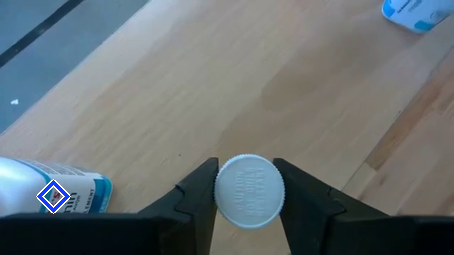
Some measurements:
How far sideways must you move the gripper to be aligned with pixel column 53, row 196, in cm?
8.6 left

